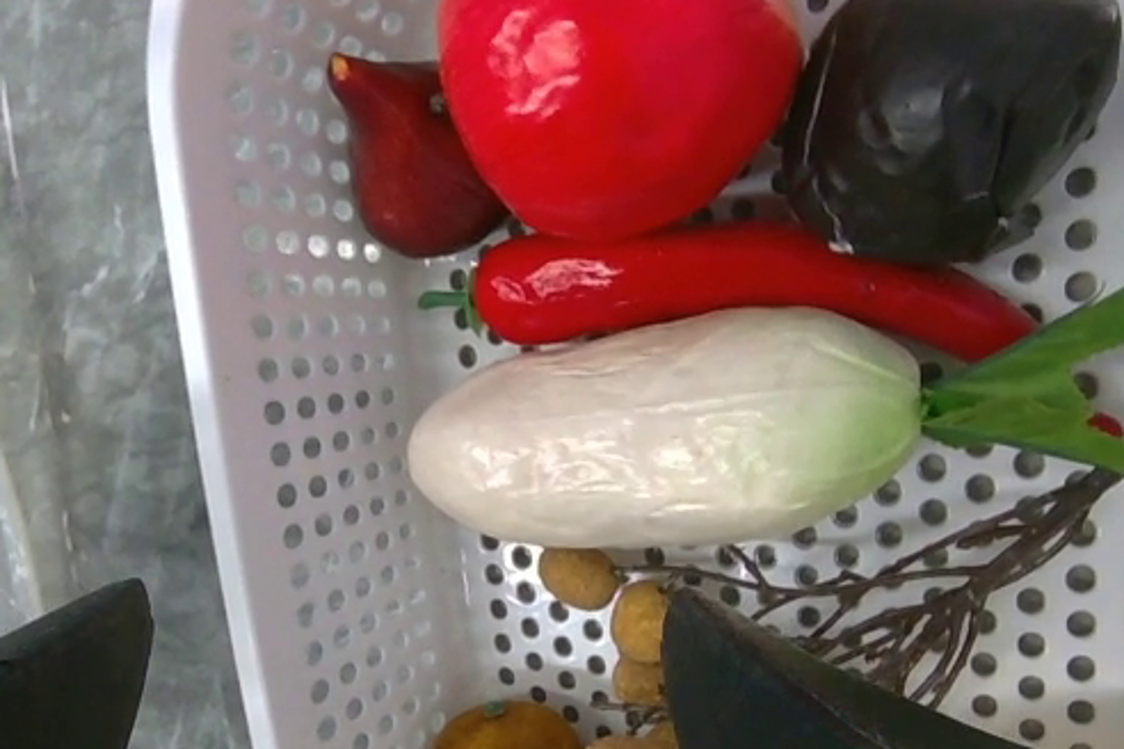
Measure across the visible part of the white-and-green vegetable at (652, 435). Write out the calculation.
Real span: about 15.5 cm
Edge pixels: (409, 462), (1077, 388)
Span in pixels = sqrt((1077 - 409)^2 + (462 - 388)^2) = 672 px
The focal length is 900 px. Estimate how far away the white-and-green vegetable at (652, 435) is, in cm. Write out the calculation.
Distance = focal length * real span / span in pixels = 900 * 15.5 / 672 = 20.8 cm
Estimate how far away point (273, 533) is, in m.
0.244
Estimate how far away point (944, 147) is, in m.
0.172
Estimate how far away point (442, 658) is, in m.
0.301
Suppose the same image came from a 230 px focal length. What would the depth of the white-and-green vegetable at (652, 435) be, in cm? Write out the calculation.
Distance = focal length * real span / span in pixels = 230 * 15.5 / 672 = 5.3 cm
